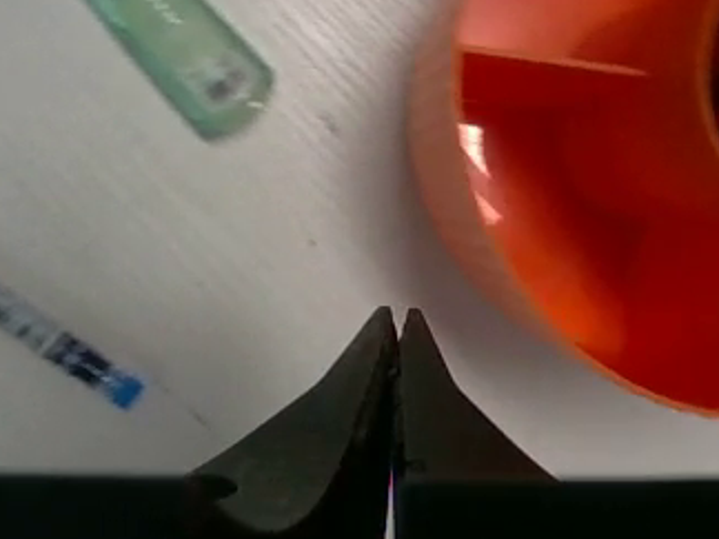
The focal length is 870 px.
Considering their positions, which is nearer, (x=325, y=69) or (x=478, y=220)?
(x=478, y=220)

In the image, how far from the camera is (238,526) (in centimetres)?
4.3

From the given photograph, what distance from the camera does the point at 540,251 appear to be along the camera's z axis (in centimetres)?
26.0

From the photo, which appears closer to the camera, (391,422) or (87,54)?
(391,422)

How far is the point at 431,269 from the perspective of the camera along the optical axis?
0.28 metres

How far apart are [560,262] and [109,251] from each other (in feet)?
0.44

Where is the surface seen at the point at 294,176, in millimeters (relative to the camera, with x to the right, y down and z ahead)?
(-20, -29, 269)

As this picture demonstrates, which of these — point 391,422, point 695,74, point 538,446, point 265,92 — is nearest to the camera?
point 391,422

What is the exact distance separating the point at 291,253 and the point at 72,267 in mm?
65

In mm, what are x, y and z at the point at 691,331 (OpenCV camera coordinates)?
(81, 15, 207)

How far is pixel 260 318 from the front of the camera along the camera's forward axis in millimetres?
272

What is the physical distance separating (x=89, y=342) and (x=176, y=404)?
32 mm

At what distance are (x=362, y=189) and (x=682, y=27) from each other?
0.407 ft

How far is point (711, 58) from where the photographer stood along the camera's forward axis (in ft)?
0.53

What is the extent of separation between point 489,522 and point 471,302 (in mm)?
246

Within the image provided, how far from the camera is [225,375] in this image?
0.27 m

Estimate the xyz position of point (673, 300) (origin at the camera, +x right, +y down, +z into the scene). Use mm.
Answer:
(81, 8, 218)

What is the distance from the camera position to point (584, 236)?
0.848 feet

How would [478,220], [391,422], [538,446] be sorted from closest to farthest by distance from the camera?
1. [391,422]
2. [478,220]
3. [538,446]

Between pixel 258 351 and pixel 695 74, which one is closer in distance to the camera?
pixel 695 74

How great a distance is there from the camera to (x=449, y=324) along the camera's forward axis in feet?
0.91

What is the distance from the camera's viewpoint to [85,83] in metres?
0.26

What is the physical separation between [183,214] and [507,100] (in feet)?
0.34
